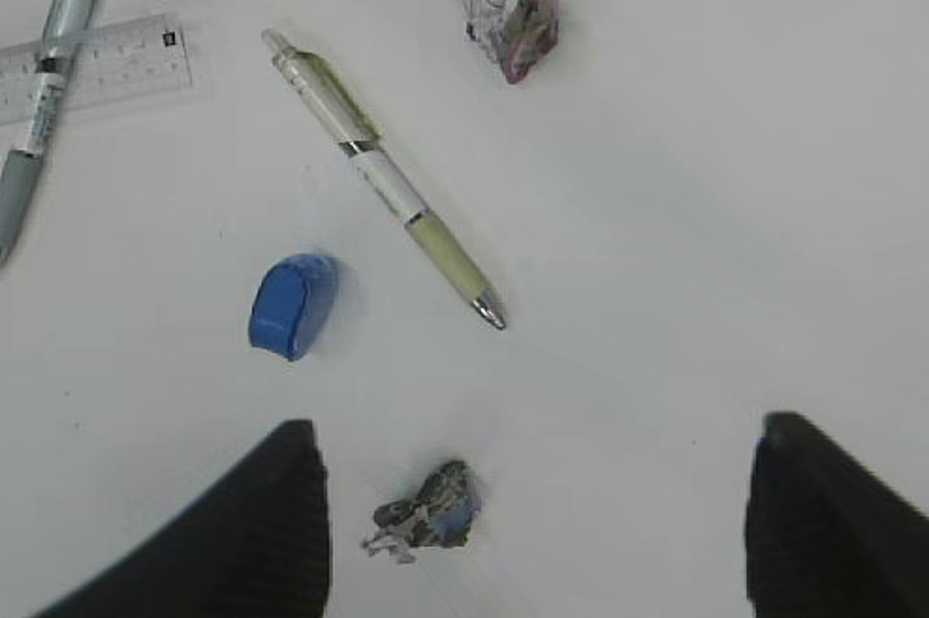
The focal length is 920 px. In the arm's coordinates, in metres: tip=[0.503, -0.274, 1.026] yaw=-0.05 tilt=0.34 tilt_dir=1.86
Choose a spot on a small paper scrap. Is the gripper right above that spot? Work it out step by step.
Small paper scrap: pixel (429, 513)
Going straight down, the gripper lands at: (590, 248)
Offset right in the image ≈ -0.057 m
Offset up in the image ≈ -0.096 m
Image right, in the arm's axes = (cos(yaw), sin(yaw)) = (cos(-0.05), sin(-0.05)) = (0.999, -0.050)
Image up, in the arm's axes = (-sin(yaw), cos(yaw)) = (0.050, 0.999)
Move = offset right × image right + offset up × image up = -0.057 × (0.999, -0.050) + (-0.096) × (0.050, 0.999) = (-0.062, -0.093) m
New position = tip + move = (0.503, -0.274) + (-0.062, -0.093) = (0.441, -0.367) m
Length of the move = √((-0.062)² + (-0.093)²) = 0.112 m
Lined up (within 0.02 m)? 0.112 ≥ 0.02, so no
